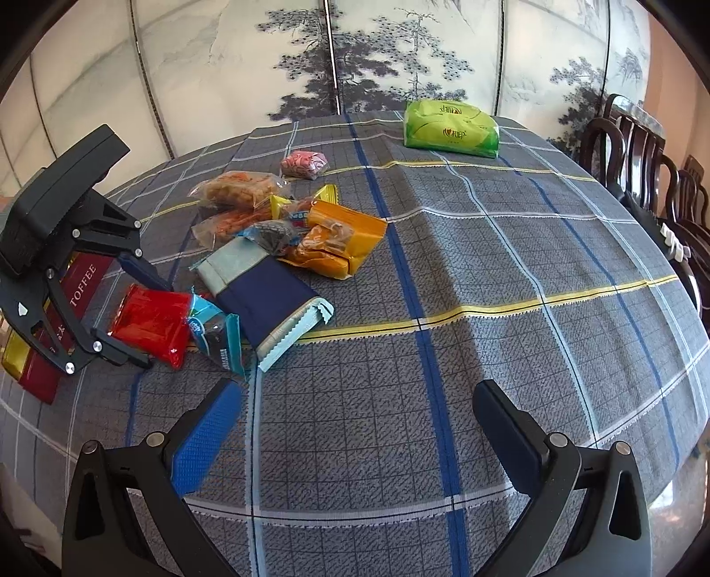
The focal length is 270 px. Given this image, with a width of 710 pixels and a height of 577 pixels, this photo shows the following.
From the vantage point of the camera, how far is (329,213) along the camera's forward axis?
0.192 m

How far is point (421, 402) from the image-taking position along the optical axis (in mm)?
141

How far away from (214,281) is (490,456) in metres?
0.218

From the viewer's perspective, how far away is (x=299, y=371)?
158 mm

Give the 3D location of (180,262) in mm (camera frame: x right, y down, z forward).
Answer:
(-175, -38, 230)

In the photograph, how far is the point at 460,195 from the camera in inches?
10.15

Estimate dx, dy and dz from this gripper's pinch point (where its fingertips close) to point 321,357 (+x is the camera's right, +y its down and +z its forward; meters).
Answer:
(-0.022, -0.002, 0.033)

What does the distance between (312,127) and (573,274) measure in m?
0.484

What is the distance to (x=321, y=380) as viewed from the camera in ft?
0.506

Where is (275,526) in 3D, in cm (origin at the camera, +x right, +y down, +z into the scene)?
(-4.3, 11.9, 10.2)

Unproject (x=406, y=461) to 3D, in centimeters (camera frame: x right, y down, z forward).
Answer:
(2.6, 8.3, 12.2)

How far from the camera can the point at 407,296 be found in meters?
0.185

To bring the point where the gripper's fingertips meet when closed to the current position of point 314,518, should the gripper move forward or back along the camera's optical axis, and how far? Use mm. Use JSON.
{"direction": "back", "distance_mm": 23}

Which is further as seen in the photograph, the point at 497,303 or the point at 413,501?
the point at 497,303

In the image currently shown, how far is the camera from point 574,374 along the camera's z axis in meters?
0.136

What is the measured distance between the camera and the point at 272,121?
1.908 ft

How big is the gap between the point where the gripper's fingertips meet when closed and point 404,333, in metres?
0.051

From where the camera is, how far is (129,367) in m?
0.161

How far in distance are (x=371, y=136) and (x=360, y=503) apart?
0.441 m

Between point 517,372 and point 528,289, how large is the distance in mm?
71

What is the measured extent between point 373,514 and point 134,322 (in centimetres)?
22.4

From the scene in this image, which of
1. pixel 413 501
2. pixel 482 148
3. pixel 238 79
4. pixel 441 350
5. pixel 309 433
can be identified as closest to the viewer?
pixel 413 501

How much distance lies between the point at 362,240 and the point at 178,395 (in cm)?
16.3

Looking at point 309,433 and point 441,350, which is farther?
point 441,350

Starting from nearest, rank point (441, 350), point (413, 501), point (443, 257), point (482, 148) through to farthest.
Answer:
point (413, 501) < point (441, 350) < point (443, 257) < point (482, 148)

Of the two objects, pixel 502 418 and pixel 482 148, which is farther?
pixel 482 148

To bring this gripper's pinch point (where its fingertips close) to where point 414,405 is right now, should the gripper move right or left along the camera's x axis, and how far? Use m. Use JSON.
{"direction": "right", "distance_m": 0.031}
